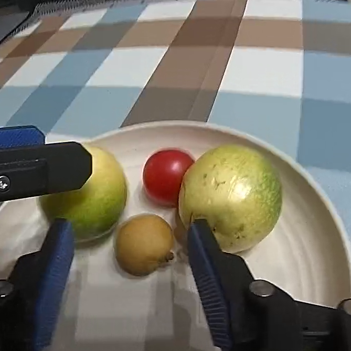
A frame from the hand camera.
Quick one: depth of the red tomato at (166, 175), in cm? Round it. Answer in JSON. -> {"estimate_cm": 16}
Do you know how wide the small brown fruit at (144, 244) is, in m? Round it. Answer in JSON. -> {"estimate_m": 0.03}
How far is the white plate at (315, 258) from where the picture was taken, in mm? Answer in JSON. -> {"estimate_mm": 126}
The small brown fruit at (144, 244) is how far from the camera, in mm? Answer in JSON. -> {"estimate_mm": 145}
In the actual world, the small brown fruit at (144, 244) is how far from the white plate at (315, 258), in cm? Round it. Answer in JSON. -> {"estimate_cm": 8}
